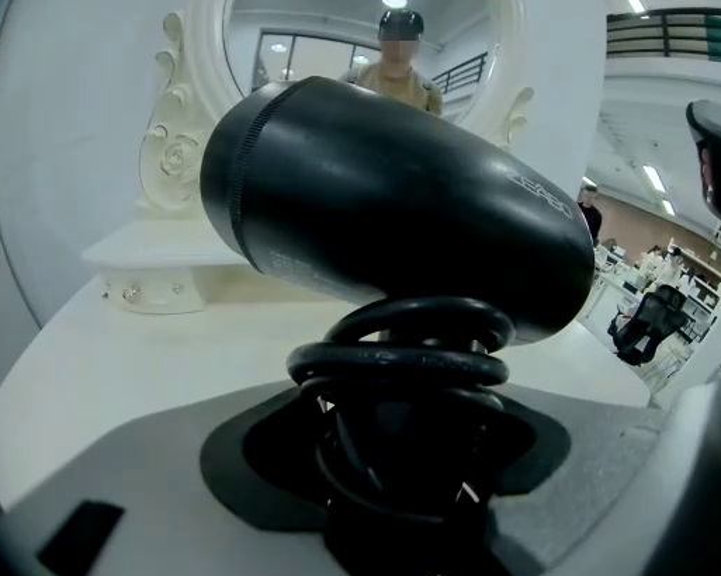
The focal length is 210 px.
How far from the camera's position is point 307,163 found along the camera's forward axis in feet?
0.20

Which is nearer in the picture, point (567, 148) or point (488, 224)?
point (488, 224)

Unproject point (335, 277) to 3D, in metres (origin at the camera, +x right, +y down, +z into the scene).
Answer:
(-0.010, -0.004, 0.082)

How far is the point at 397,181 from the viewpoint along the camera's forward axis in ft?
0.20

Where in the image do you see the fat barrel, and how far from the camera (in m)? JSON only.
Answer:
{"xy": [394, 224], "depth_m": 0.064}

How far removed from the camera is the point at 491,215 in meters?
0.06

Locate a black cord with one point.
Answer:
[399, 358]

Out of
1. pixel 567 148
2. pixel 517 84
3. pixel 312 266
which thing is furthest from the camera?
pixel 567 148

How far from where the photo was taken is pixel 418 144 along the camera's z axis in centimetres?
5.8

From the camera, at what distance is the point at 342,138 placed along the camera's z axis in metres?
0.06

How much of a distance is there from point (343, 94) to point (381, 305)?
0.260ft

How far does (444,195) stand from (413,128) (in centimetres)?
2.7

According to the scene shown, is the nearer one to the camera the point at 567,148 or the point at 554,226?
the point at 554,226

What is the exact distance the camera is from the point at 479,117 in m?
0.25

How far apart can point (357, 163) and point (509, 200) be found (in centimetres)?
5.4

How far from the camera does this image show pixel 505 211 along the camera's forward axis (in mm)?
59

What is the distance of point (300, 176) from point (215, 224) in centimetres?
5.2

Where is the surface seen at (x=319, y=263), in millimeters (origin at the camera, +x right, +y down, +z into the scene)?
(-15, -9, 79)

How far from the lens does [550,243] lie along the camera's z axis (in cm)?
6.0
